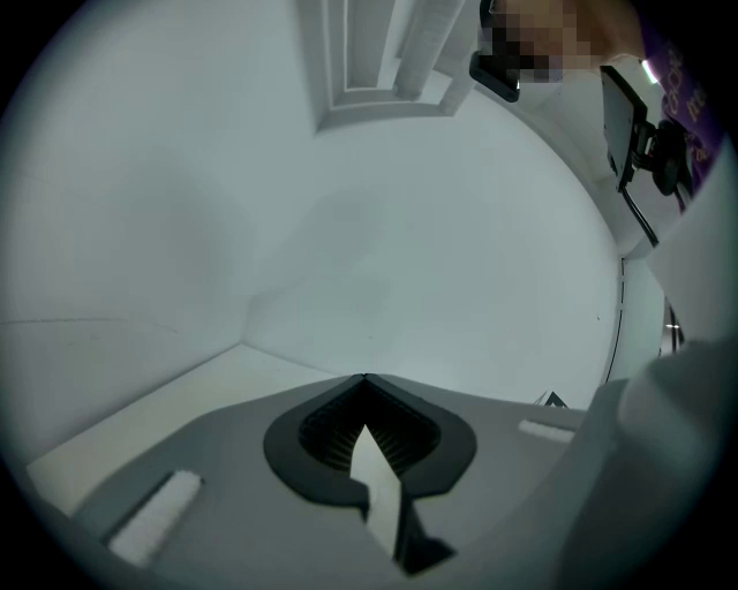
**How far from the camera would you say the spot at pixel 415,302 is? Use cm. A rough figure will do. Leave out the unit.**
56

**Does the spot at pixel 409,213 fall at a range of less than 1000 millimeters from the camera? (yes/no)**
yes

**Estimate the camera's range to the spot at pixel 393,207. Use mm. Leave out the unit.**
554

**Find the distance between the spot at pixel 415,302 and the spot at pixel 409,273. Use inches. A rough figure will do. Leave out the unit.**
4

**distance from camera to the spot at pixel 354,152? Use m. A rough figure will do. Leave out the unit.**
0.54

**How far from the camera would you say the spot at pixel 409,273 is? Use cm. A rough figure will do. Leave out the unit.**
56

